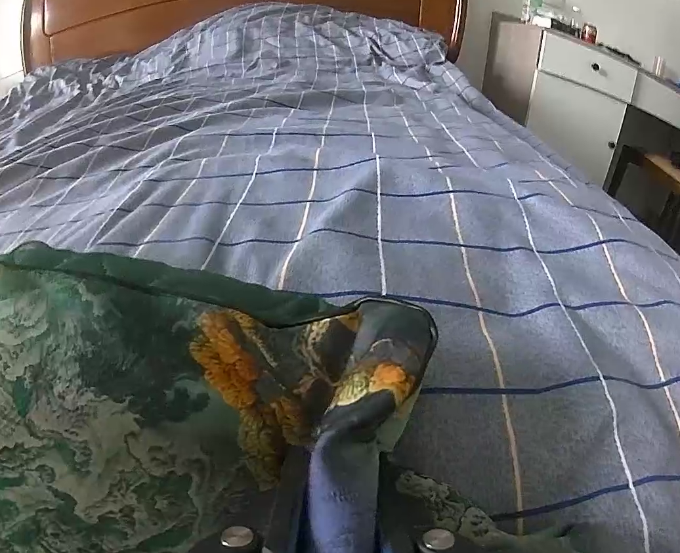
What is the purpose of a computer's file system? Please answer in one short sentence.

A file system organises how data is stored on and retrieved from a storage device.

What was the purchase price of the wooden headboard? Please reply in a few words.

The photo cannot show its price.

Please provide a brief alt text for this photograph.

Gripper holding green patterned fabric over a bed

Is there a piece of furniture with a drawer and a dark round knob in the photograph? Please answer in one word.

Yes

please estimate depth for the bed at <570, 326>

17.8cm

